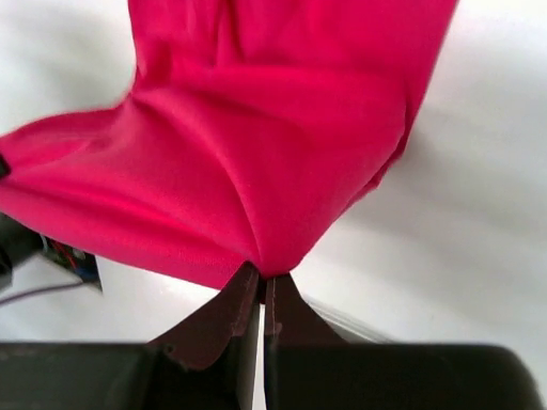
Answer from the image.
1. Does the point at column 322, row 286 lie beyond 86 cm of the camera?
Nope
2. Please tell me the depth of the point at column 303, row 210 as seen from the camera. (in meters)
0.165 m
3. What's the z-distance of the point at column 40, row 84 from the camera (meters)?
0.406 m
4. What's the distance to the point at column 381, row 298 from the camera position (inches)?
12.9 in
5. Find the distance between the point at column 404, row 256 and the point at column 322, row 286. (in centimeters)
8.3 cm
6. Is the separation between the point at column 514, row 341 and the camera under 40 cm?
Yep
